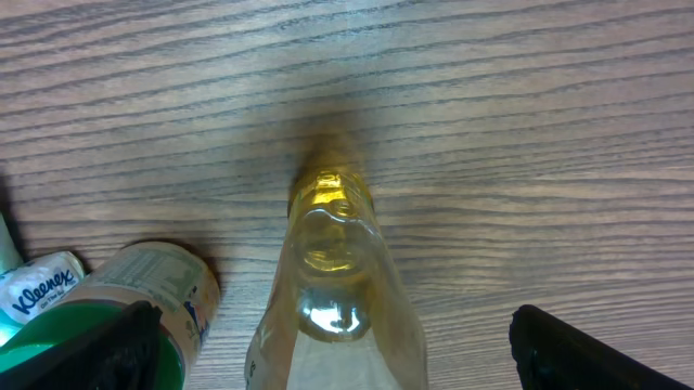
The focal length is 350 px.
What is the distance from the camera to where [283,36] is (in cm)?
16.9

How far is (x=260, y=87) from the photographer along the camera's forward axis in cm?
17.5

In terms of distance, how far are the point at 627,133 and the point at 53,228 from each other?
0.320 meters

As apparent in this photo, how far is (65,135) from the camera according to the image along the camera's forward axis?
0.176 meters

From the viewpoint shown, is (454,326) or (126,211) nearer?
(126,211)

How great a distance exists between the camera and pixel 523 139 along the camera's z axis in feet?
0.626

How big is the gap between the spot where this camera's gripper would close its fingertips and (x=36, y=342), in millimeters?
106

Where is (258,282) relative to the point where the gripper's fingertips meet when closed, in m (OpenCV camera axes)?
(-0.050, 0.017, 0.112)

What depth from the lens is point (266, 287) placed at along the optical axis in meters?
0.208

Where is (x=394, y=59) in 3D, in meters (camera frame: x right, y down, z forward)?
(0.025, -0.067, 0.175)

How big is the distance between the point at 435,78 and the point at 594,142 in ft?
0.325

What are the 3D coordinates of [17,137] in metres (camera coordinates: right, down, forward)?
(-0.164, -0.028, 0.175)

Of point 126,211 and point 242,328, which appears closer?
point 126,211

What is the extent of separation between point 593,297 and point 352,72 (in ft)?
0.679

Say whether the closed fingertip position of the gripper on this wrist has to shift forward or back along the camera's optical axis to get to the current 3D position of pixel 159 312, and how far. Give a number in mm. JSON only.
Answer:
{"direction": "forward", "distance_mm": 51}

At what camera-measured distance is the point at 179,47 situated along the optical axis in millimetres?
168

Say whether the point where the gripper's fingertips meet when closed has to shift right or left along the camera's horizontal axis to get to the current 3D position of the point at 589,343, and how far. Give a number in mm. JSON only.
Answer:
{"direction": "right", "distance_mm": 50}

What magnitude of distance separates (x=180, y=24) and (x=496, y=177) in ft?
0.590

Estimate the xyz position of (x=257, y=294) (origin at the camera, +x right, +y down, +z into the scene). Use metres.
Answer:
(-0.051, 0.060, 0.209)

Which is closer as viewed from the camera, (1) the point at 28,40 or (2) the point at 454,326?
(1) the point at 28,40

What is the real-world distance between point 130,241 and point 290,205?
3.62 inches

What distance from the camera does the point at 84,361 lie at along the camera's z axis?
0.068 metres

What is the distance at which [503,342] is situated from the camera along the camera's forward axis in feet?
0.753

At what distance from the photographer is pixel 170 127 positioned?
7.01 inches

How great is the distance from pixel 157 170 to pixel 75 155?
4.1cm
